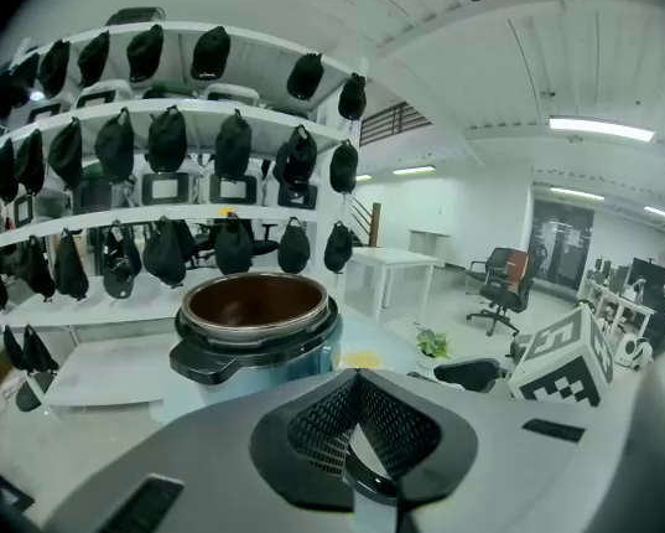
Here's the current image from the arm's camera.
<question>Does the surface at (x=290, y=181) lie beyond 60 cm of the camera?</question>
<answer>Yes</answer>
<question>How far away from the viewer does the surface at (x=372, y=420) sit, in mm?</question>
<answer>77 mm</answer>
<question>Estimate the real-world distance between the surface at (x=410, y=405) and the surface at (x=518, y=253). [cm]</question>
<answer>390 cm</answer>
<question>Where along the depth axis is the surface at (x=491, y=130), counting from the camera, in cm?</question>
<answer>193 cm</answer>
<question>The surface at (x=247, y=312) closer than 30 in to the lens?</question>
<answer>Yes</answer>
